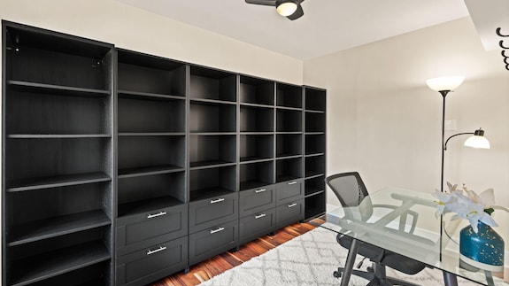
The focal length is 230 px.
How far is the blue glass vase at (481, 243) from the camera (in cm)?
127.0
